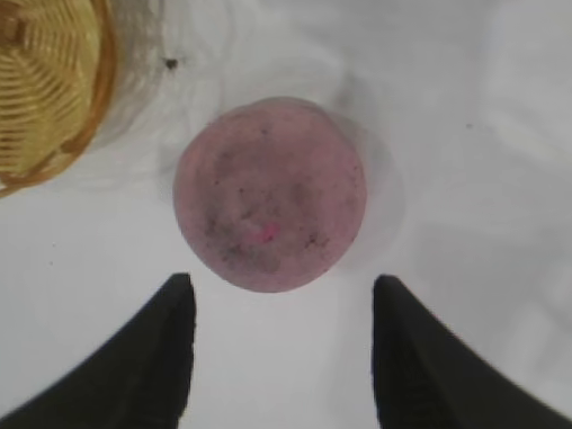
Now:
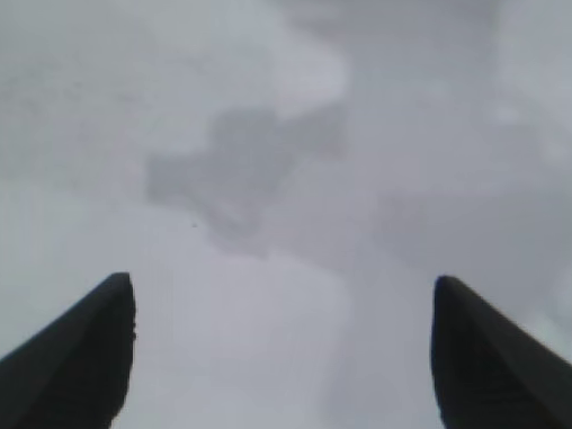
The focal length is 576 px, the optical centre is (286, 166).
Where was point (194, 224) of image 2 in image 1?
[444, 113]
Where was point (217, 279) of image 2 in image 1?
[454, 179]
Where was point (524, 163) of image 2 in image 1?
out of view
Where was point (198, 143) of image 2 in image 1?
[478, 21]
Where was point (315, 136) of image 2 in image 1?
out of view
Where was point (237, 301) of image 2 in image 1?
[469, 206]
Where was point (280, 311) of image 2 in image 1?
[518, 225]
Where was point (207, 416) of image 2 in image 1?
hidden
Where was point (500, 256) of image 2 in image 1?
out of view
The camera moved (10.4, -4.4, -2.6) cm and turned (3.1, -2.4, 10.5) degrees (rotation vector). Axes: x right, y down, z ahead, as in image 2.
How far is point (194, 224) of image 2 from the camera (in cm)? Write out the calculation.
Match in image 1: (444, 113)
Lens distortion: small
Without the rotation = (444, 113) rotated by (-3.1, 2.4, -10.5) degrees = (460, 113)
Parallax in x = 460 − 194 = 266 px
Pixels from centre = 460 − 286 = 174 px
Depth = (focal length × move right − pixels from centre × move ahead) ÷ parallax = (576 × 10.4 − 174 × (-2.6)) ÷ 266 = (5990.4 − (-452.4)) ÷ 266 = 6442.8 ÷ 266 = 24.2 cm
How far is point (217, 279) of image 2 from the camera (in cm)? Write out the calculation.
Match in image 1: (454, 179)
Lens distortion: small
Without the rotation = (454, 179) rotated by (-3.1, 2.4, -10.5) degrees = (483, 177)
Parallax in x = 483 − 217 = 266 px
Pixels from centre = 483 − 286 = 197 px
Depth = (focal length × move right − pixels from centre × move ahead) ÷ parallax = (576 × 10.4 − 197 × (-2.6)) ÷ 266 = (5990.4 − (-512.2)) ÷ 266 = 6502.6 ÷ 266 = 24.4 cm
